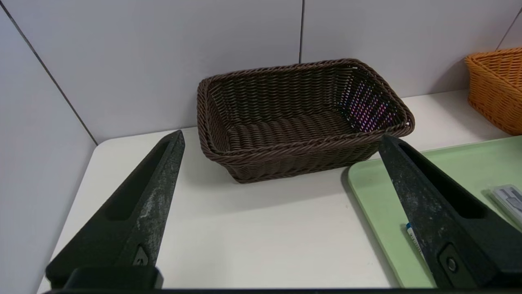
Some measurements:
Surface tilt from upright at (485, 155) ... 89°
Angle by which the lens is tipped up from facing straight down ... 46°
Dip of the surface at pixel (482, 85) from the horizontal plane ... 68°
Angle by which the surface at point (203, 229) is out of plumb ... 90°
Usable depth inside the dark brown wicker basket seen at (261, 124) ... 9.5 cm
